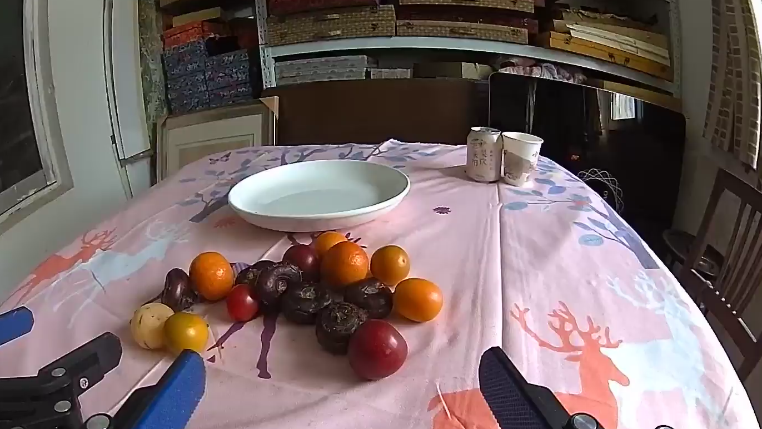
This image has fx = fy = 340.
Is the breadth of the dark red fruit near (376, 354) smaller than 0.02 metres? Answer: no
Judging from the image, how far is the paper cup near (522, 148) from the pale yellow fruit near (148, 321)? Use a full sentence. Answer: Going straight from the paper cup near (522, 148) to the pale yellow fruit near (148, 321) covers 0.560 metres.
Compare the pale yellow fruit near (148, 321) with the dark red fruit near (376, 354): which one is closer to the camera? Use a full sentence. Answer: Of the pale yellow fruit near (148, 321) and the dark red fruit near (376, 354), nearest the camera position is the dark red fruit.
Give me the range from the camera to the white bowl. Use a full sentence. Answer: The z-distance from the camera to the white bowl is 0.513 metres.
